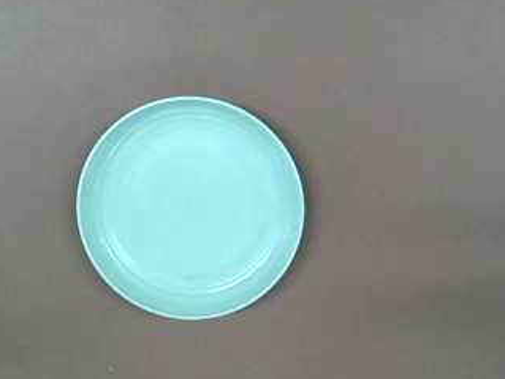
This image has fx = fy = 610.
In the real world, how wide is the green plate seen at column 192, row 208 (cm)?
Looks like 19.8 centimeters.

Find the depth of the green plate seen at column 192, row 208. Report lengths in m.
About 0.557 meters from the camera.

